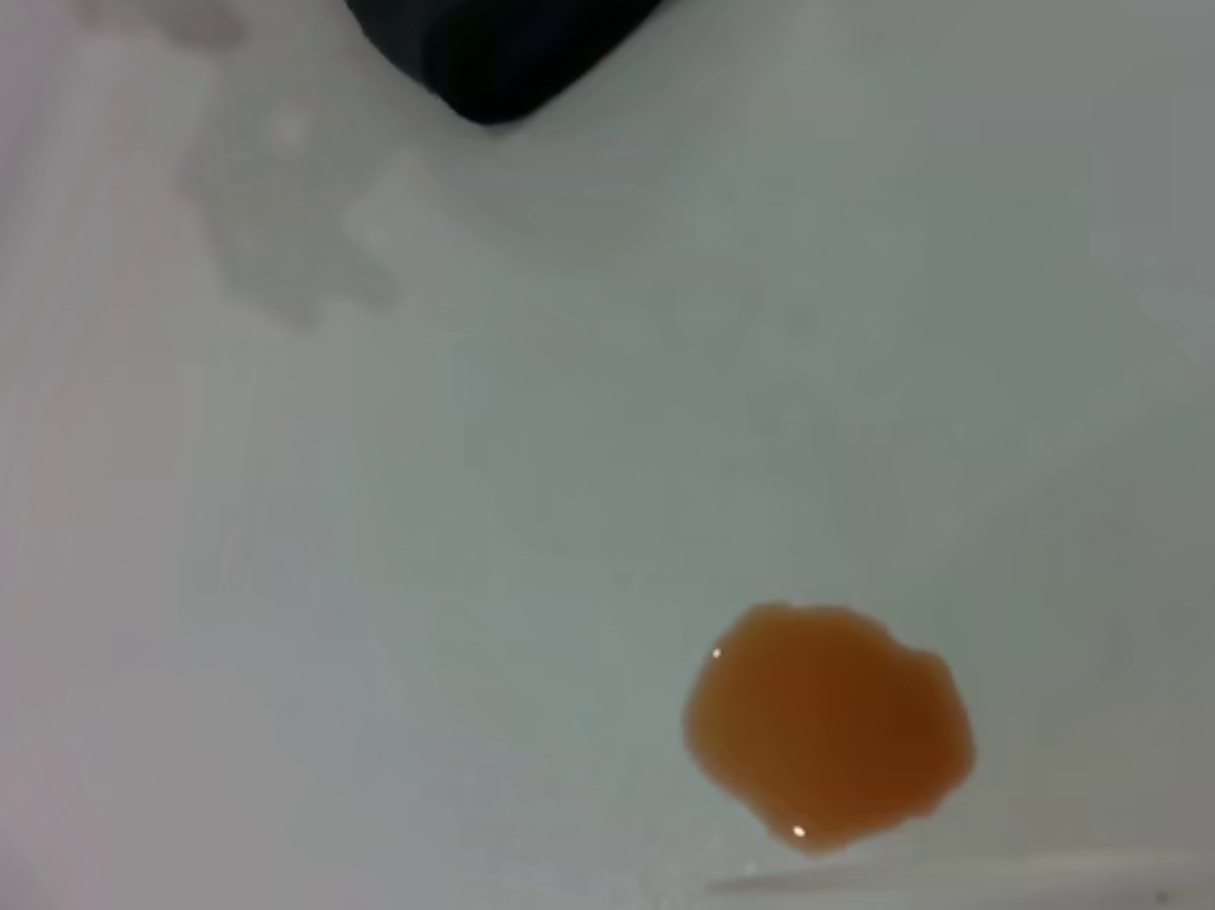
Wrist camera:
d(the rag near (523, 6), the blotch near (826, 722)) ... 143mm.
the blotch near (826, 722) - width ... 47mm.
the rag near (523, 6) depth ... 286mm.
distance from camera to the blotch near (826, 722) ... 263mm.
